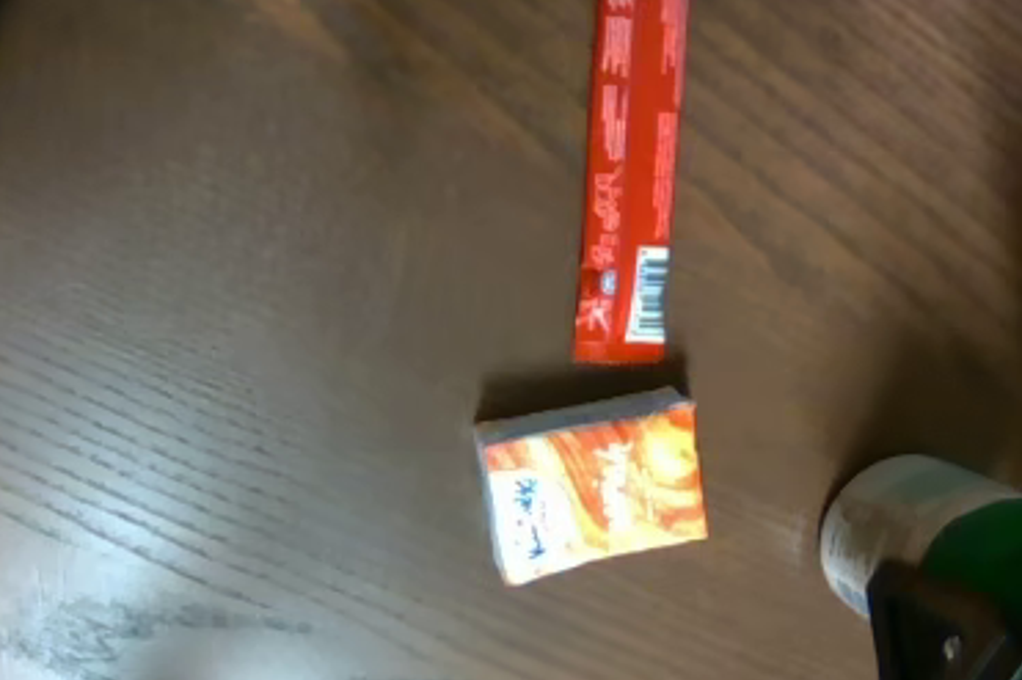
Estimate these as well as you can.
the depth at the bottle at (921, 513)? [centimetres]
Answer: ~30.9 centimetres
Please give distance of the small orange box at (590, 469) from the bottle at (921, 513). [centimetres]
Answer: ~11.8 centimetres
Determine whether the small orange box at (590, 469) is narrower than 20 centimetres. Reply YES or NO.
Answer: YES
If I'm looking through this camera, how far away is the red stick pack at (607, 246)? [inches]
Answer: ~11.7 inches
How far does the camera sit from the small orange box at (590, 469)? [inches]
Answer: ~11.6 inches
